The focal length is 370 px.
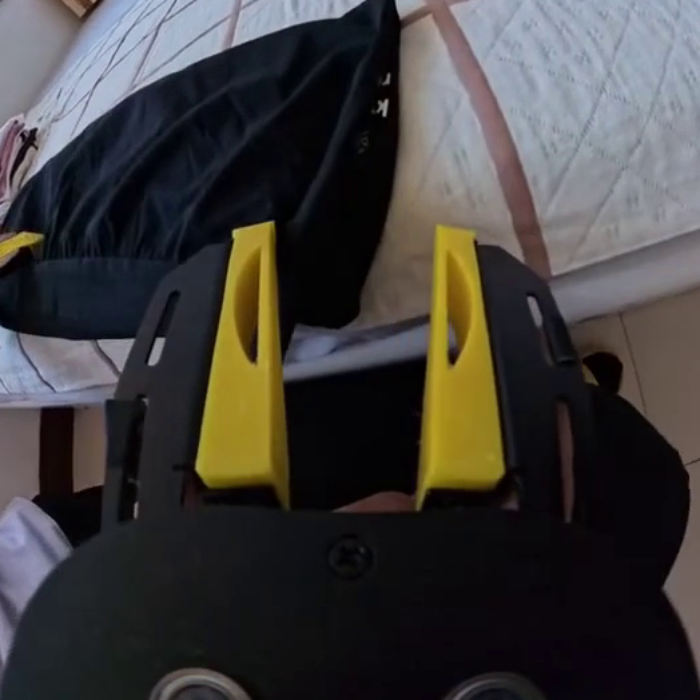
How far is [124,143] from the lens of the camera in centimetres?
24.4

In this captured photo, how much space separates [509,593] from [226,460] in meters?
0.052

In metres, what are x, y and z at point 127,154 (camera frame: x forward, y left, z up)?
(0.236, 0.177, 0.145)

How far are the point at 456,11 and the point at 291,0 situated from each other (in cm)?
18.1

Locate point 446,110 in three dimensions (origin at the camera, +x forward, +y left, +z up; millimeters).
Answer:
(157, -49, 118)

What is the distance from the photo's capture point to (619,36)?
0.361 ft

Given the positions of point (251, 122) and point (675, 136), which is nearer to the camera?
point (675, 136)

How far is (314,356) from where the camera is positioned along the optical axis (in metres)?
0.275

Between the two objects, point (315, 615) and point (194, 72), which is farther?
point (194, 72)

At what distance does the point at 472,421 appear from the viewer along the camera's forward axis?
0.232ft

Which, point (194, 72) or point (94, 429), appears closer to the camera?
point (194, 72)

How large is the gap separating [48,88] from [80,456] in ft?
4.639

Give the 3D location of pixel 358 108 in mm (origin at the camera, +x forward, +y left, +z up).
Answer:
(155, -4, 115)

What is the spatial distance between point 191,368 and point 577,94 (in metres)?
0.191

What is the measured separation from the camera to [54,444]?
1.234 meters

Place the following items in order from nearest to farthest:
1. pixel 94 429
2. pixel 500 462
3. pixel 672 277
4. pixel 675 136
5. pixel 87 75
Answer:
pixel 500 462
pixel 675 136
pixel 672 277
pixel 87 75
pixel 94 429

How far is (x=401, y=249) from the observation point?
0.186m

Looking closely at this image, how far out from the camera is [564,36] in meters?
0.125

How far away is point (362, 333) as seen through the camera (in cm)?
23.5

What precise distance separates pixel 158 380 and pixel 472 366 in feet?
0.222

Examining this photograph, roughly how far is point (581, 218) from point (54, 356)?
1.661 feet

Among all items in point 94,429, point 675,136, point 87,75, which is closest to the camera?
point 675,136

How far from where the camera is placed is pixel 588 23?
0.117m
